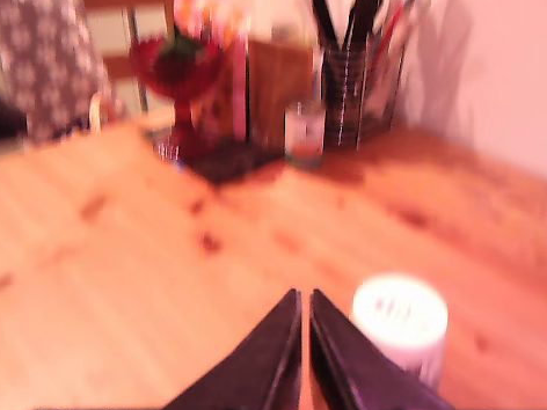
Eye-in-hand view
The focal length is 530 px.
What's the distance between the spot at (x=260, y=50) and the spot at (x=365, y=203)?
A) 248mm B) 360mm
A
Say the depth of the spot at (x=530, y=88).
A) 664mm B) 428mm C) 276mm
A
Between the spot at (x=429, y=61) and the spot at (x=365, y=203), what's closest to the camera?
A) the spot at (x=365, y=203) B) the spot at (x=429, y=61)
A
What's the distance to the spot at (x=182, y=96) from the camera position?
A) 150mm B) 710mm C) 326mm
B
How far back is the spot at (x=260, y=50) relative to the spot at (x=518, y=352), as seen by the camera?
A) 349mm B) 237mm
B
